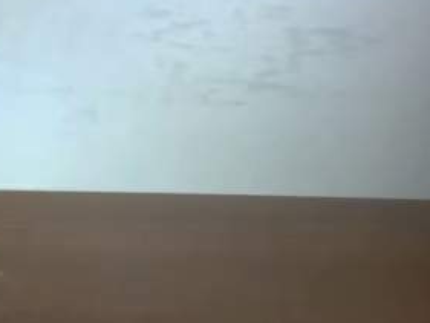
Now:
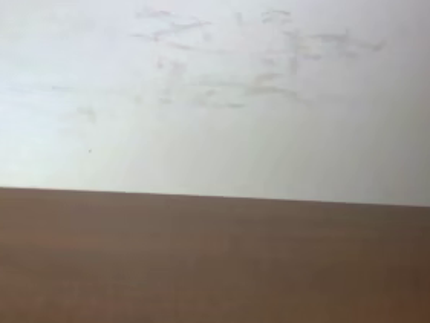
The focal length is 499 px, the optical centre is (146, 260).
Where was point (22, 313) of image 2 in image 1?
[27, 315]
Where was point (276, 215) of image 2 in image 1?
[280, 211]
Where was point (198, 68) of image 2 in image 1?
[199, 66]
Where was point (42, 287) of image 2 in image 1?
[47, 288]
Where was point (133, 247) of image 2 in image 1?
[138, 247]
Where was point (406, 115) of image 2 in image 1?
[409, 108]
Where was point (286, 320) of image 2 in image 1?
[293, 317]
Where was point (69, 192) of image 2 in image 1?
[73, 193]
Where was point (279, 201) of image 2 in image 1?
[283, 197]
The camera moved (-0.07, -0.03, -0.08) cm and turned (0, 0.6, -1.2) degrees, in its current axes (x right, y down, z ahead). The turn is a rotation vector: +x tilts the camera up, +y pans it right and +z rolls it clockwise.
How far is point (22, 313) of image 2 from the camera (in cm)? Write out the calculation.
Match in image 1: (27, 315)
Lens distortion: small
Corrected for the turn = (27, 315) rotated by (0, -0.6, 1.2) degrees = (20, 313)
Shift in x = 20 - 22 = -2 px, too small to triangulate
Depth ~ 40.7 cm
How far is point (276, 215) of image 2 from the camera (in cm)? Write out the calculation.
Match in image 1: (280, 211)
Lens distortion: small
Corrected for the turn = (280, 211) rotated by (0, -0.6, 1.2) degrees = (275, 214)
Shift in x = 275 - 276 = -1 px, too small to triangulate
Depth ~ 58.5 cm
